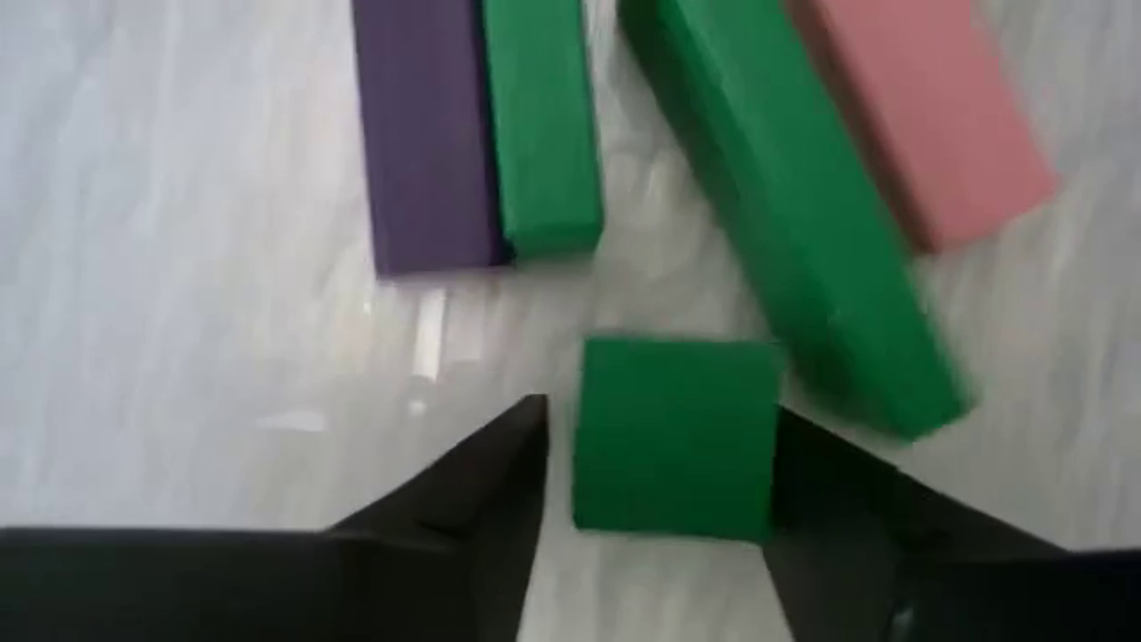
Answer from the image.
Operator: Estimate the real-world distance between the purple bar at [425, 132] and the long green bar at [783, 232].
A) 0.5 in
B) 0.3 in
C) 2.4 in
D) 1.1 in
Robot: C) 2.4 in
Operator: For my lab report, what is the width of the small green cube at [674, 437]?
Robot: 1.0 in
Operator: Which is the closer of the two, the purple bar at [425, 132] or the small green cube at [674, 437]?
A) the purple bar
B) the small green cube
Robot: B) the small green cube
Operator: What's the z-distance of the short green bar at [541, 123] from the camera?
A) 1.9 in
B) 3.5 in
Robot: B) 3.5 in
